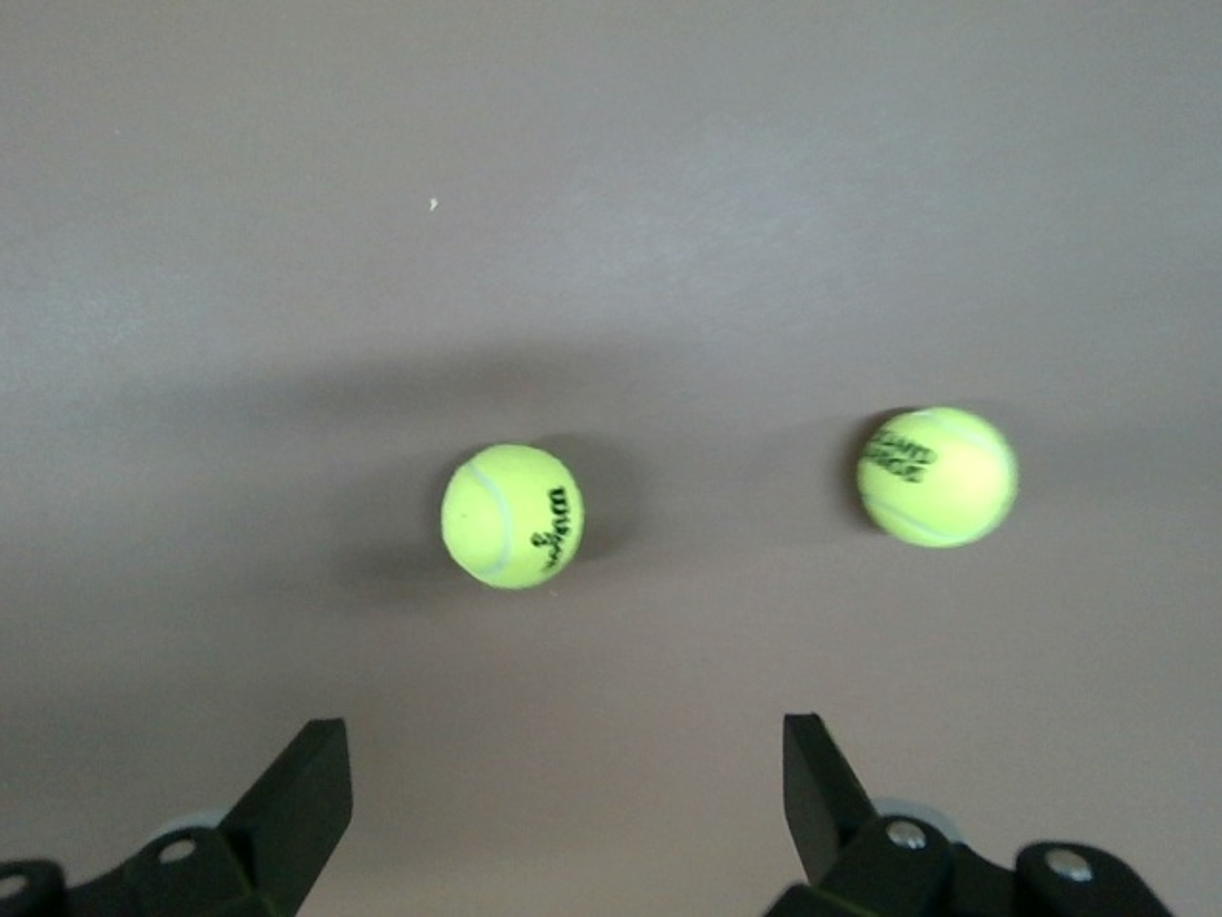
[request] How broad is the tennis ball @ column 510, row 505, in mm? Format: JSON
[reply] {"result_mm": 64}
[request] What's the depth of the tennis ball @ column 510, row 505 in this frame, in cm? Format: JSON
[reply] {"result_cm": 32.6}
